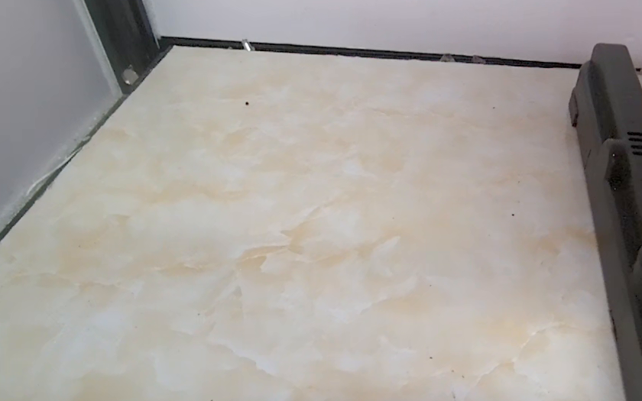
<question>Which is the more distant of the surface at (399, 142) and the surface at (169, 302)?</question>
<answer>surface at (399, 142)</answer>
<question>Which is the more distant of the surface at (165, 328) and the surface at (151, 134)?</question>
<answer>surface at (151, 134)</answer>
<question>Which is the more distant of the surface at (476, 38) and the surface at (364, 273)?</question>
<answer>surface at (476, 38)</answer>
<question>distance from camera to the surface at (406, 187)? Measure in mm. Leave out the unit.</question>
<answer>288</answer>
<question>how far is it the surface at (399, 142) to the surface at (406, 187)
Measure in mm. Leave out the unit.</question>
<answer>42</answer>
